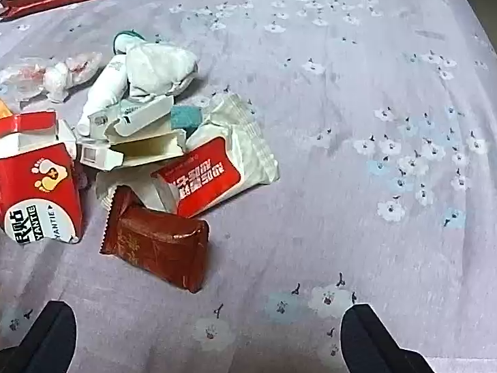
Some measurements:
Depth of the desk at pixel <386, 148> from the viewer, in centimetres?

About 33.0cm.

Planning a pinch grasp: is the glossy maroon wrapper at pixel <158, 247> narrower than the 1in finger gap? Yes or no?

No.

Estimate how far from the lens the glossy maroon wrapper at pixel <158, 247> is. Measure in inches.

Depth: 9.4in.

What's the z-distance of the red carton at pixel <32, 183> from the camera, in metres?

0.265m from the camera.

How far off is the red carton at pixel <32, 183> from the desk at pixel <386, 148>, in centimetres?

Roughly 27.9cm.

